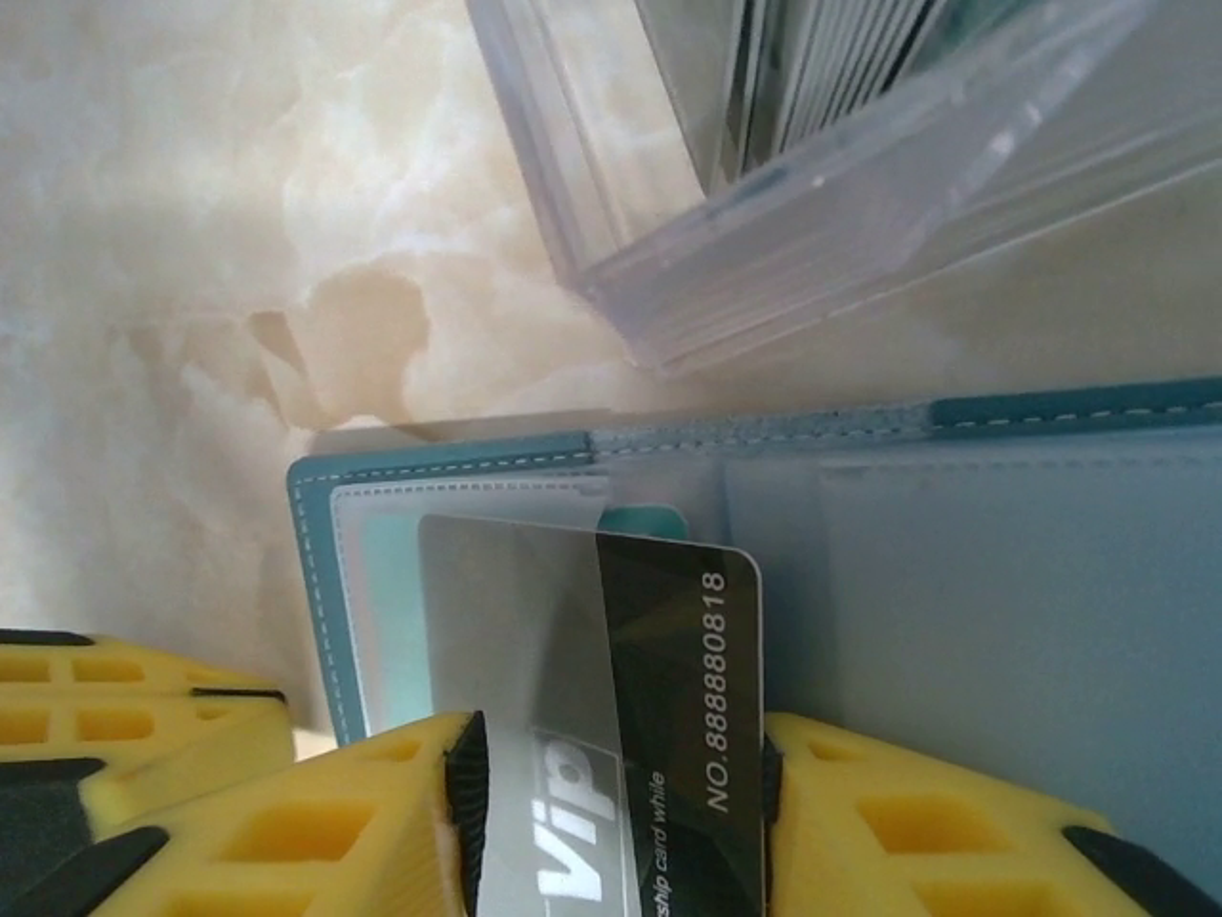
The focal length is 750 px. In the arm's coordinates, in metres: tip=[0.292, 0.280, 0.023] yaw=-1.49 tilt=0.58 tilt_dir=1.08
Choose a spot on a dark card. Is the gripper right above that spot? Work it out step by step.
Dark card: pixel (669, 669)
Going straight down, the gripper lands at: (616, 750)
Error right in the image ~ 0.008 m
Error up in the image ~ 0.013 m
Image right, in the arm's axes = (cos(yaw), sin(yaw)) = (cos(-1.49), sin(-1.49)) = (0.081, -0.997)
Image up, in the arm's axes = (-sin(yaw), cos(yaw)) = (0.997, 0.081)
Move = error right * image right + error up * image up = 0.008 * (0.081, -0.997) + 0.013 * (0.997, 0.081) = (0.014, -0.007) m
Target = tip + move = (0.292, 0.280) + (0.014, -0.007) = (0.306, 0.273) m
Length of the move = sqrt(0.014**2 + (-0.007)**2) = 0.016 m
Lined up (within 0.02 m)? 0.016 < 0.02, so yes
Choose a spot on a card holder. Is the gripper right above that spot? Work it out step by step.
Card holder: pixel (993, 631)
Going straight down, the gripper lands at: (616, 750)
Error right in the image ~ 0.041 m
Error up in the image ~ 0.018 m
Image right, in the arm's axes = (cos(yaw), sin(yaw)) = (cos(-1.49), sin(-1.49)) = (0.081, -0.997)
Image up, in the arm's axes = (-sin(yaw), cos(yaw)) = (0.997, 0.081)
Move = error right * image right + error up * image up = 0.041 * (0.081, -0.997) + 0.018 * (0.997, 0.081) = (0.021, -0.039) m
Target = tip + move = (0.292, 0.280) + (0.021, -0.039) = (0.313, 0.241) m
Length of the move = sqrt(0.021**2 + (-0.039)**2) = 0.044 m
Lined up (within 0.02 m)? 0.044 >= 0.02, so no
